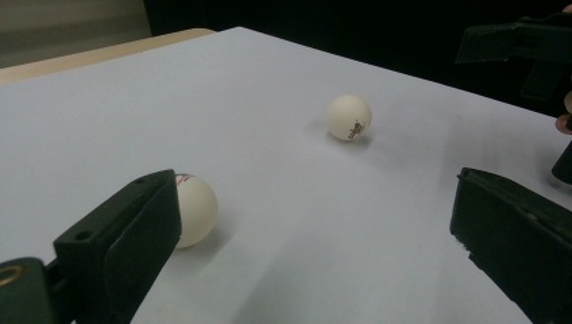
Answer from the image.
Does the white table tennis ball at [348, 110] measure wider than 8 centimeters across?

no

